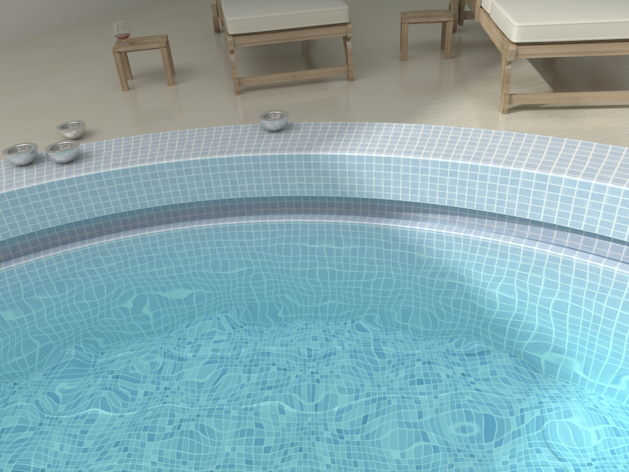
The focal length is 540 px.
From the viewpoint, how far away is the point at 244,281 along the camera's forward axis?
2.11 meters

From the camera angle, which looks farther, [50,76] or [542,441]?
[50,76]

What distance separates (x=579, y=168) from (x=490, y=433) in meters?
1.07

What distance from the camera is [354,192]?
2.34 metres

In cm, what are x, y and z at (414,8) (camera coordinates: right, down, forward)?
(92, -208, 500)

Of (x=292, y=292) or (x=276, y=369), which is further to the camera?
(x=292, y=292)

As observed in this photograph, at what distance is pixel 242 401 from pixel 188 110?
6.31ft

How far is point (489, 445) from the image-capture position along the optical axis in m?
1.44

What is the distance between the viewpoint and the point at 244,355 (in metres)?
1.78

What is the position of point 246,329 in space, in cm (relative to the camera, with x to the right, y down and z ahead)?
(-24, 32, 189)

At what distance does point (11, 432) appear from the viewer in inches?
62.1

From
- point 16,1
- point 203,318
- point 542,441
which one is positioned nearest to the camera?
point 542,441

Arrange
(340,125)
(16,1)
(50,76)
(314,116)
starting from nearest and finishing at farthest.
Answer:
(340,125), (314,116), (50,76), (16,1)

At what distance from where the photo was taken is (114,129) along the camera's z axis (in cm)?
287

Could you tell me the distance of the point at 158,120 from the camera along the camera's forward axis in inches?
116

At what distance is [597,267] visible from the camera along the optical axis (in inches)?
80.9

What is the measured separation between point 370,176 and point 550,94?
108cm

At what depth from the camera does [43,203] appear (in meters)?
2.23

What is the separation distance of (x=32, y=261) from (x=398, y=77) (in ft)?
7.41

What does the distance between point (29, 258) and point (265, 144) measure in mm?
1120

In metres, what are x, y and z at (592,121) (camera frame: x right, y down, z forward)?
(1.31, -0.54, 2.56)

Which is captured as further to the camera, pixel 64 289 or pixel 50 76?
pixel 50 76

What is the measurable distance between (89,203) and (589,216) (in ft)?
6.50
